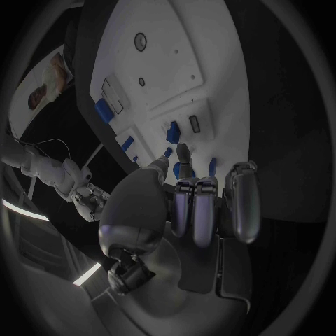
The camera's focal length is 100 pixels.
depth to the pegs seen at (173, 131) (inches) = 5.6
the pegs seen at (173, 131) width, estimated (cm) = 2.1
